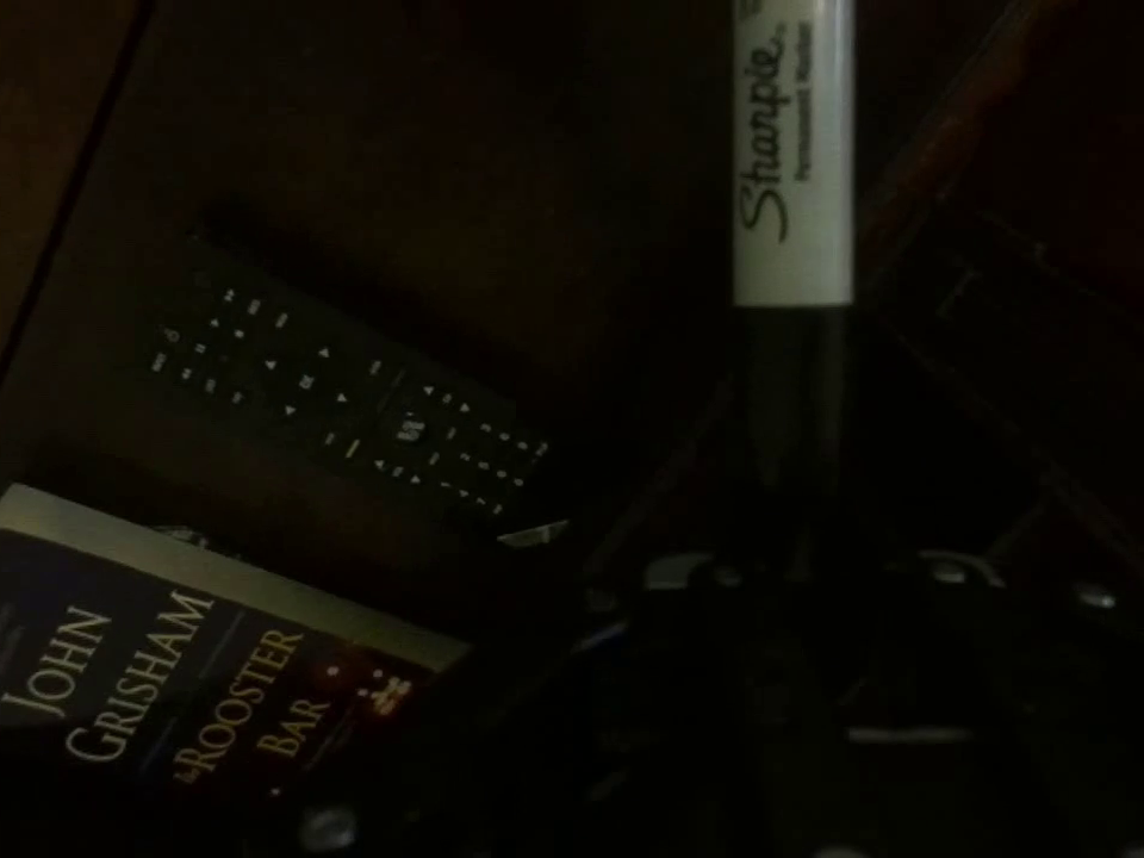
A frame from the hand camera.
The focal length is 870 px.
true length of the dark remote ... 135 millimetres
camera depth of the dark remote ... 287 millimetres
